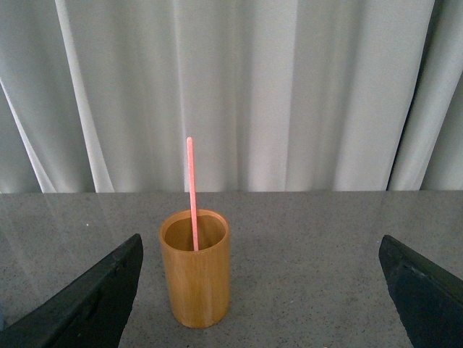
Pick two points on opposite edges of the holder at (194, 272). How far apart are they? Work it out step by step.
True size: about 7.6 cm
Edges: (165, 269), (229, 267)
Size in the image = sqrt((229 - 165)^2 + (269 - 267)^2) = 64 px
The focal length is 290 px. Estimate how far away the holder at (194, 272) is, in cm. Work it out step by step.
Distance = focal length * true size / size in the image = 290 * 7.6 / 64 = 34.4 cm
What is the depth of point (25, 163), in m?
0.642
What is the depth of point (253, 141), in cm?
60.3
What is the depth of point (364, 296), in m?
0.410
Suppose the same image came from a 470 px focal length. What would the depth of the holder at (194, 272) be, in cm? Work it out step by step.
Distance = focal length * true size / size in the image = 470 * 7.6 / 64 = 55.8 cm
